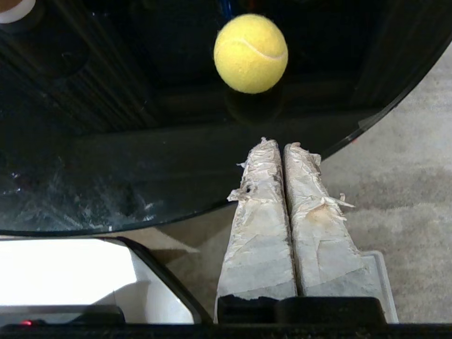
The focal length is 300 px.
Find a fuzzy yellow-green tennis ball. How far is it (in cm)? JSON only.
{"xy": [251, 52], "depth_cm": 24.1}
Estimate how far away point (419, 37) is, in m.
0.30
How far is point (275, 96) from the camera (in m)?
0.29
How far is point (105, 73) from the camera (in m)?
0.31
